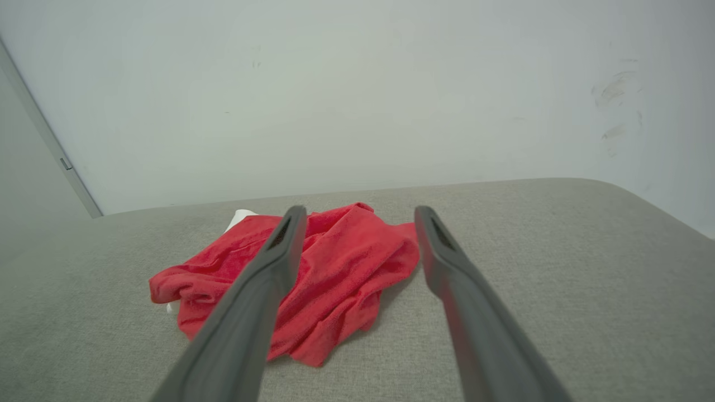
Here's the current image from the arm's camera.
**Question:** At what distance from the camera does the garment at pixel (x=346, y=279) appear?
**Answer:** 9.1 inches

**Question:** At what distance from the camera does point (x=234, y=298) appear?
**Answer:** 2.7 inches

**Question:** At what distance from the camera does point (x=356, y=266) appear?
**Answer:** 9.4 inches

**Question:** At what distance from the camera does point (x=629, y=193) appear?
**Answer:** 15.8 inches

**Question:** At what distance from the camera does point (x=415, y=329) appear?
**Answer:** 9.1 inches

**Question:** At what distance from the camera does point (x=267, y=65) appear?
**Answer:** 23.4 inches

